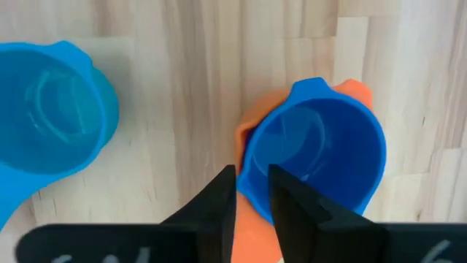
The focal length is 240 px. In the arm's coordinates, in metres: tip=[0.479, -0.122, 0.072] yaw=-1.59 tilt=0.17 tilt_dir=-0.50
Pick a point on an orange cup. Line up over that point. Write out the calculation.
Orange cup: at (251, 218)
Going straight down, the gripper lands at: (238, 139)
Error right in the picture ~ 0.000 m
Error up in the picture ~ -0.026 m
Picture right, in the arm's axes = (cos(yaw), sin(yaw)) = (cos(-1.59), sin(-1.59)) = (-0.019, -1.000)
Picture up, in the arm's axes = (-sin(yaw), cos(yaw)) = (1.000, -0.019)
Move = error right * picture right + error up * picture up = 0.000 * (-0.019, -1.000) + (-0.026) * (1.000, -0.019) = (-0.026, 0.000) m
Goal = tip + move = (0.479, -0.122) + (-0.026, 0.000) = (0.453, -0.122) m
Distance to move = sqrt((-0.026)**2 + 0.000**2) = 0.026 m
Lined up to begin with (within 0.02 m)? 0.026 >= 0.02, so no
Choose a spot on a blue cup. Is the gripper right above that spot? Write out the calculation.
Blue cup: at (314, 152)
Going straight down, the gripper lands at: (238, 139)
Error right in the picture ~ 0.043 m
Error up in the picture ~ 0.000 m
Picture right, in the arm's axes = (cos(yaw), sin(yaw)) = (cos(-1.59), sin(-1.59)) = (-0.019, -1.000)
Picture up, in the arm's axes = (-sin(yaw), cos(yaw)) = (1.000, -0.019)
Move = error right * picture right + error up * picture up = 0.043 * (-0.019, -1.000) + 0.000 * (1.000, -0.019) = (-0.001, -0.043) m
Goal = tip + move = (0.479, -0.122) + (-0.001, -0.043) = (0.478, -0.165) m
Distance to move = sqrt((-0.001)**2 + (-0.043)**2) = 0.043 m
Lined up (within 0.02 m)? 0.043 >= 0.02, so no
